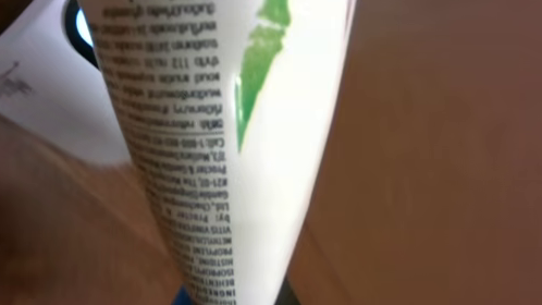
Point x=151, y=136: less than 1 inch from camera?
no
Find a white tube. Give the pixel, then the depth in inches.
x=220, y=113, 2.0 inches
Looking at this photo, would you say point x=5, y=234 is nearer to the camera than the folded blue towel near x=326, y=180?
No folded blue towel in view, so I can't say.
